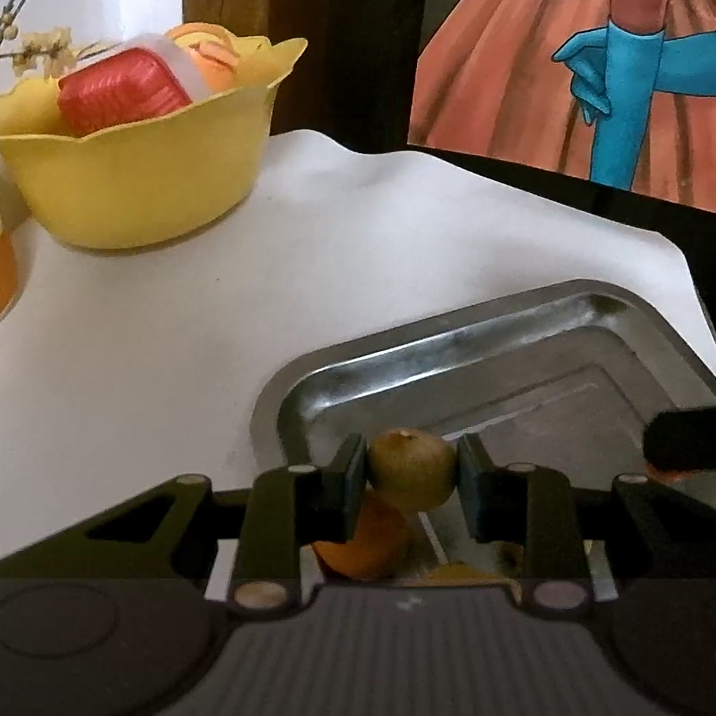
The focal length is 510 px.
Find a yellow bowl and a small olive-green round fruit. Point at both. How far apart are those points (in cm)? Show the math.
Yellow bowl: pixel (137, 183), depth ≈ 22.0 cm
Small olive-green round fruit: pixel (411, 466), depth ≈ 13.9 cm
Difference across the image ≈ 17.4 cm
Depth difference = 22.0 - 13.9 = 8.1 cm
Total distance = sqrt(difference across the image^2 + depth difference^2) = sqrt(17.4^2 + 8.1^2) = 19.2 cm
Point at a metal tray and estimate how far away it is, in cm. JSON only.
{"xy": [561, 376], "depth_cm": 23.0}
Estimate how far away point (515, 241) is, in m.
0.328
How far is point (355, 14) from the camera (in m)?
0.511
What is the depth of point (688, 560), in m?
0.062
